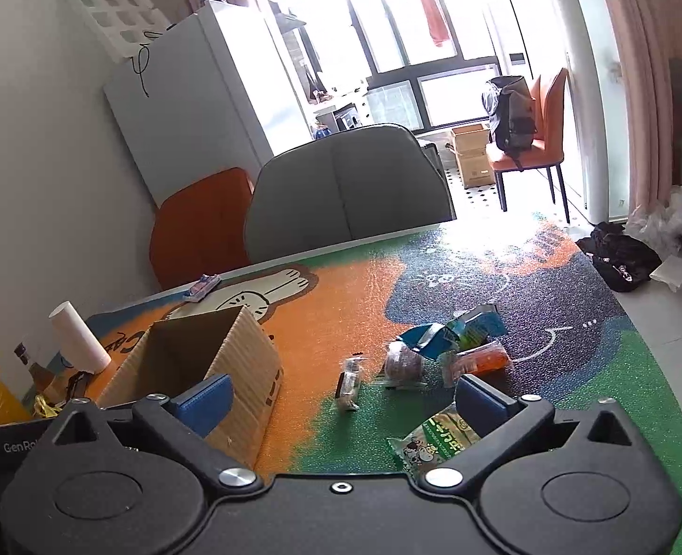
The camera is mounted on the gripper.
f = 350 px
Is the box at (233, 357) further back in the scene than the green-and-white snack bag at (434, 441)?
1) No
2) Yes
2) Yes
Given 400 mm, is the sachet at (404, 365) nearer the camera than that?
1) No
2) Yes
2) Yes
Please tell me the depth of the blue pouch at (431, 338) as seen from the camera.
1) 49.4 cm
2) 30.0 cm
2) 30.0 cm
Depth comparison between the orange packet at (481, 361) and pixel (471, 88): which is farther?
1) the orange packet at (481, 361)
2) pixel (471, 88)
2) pixel (471, 88)
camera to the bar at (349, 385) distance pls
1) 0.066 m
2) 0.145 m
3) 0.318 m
3) 0.318 m
